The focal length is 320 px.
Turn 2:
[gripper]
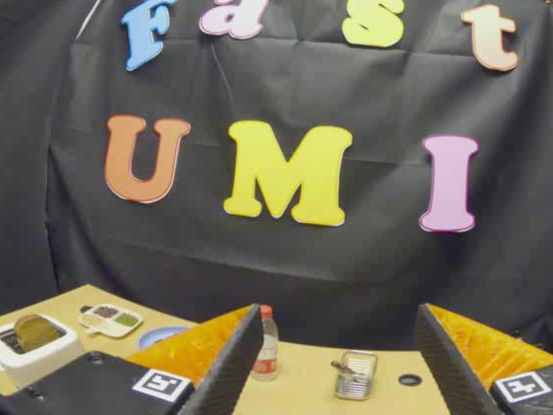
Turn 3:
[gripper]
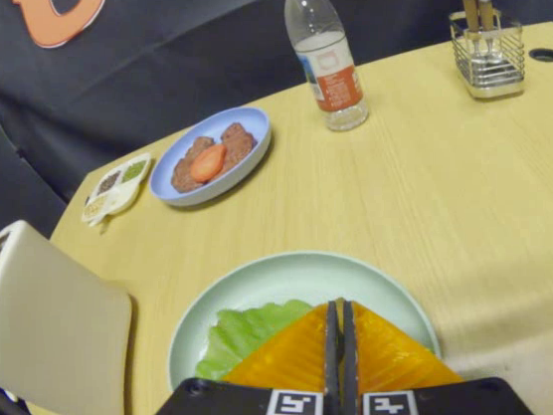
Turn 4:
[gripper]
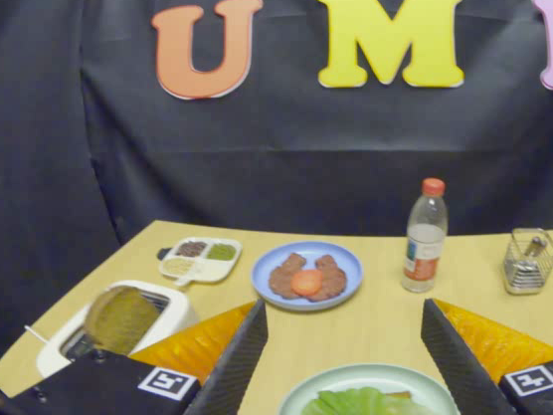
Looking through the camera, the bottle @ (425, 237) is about 45.5 cm away.
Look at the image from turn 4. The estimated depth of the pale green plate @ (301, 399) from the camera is 32.4 cm.
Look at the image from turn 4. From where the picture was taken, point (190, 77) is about 77.3 cm away.
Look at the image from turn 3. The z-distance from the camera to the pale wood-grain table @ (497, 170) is 23.8 cm.
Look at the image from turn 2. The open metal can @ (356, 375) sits 55.1 cm from the camera.
